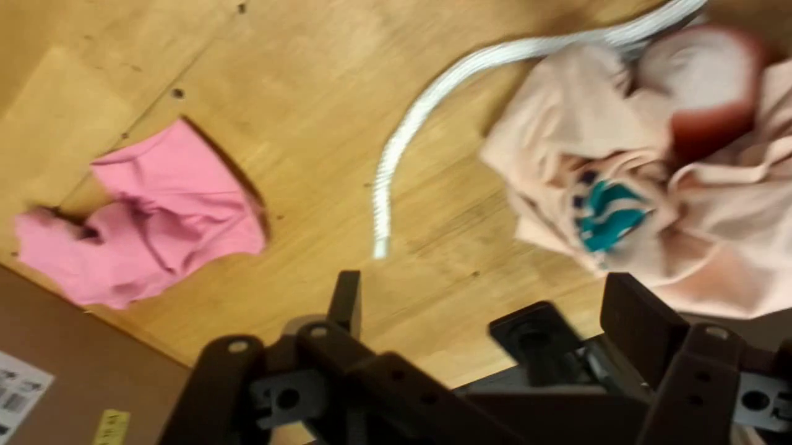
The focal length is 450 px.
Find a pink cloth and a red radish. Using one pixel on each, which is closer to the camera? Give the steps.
Pink cloth: pixel (180, 220), depth: about 42.9 cm
Red radish: pixel (702, 63), depth: about 26.1 cm
Comparison: 26.1 < 42.9
Answer: red radish
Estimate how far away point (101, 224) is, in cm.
41.6
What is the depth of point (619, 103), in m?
0.27
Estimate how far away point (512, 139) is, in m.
0.32
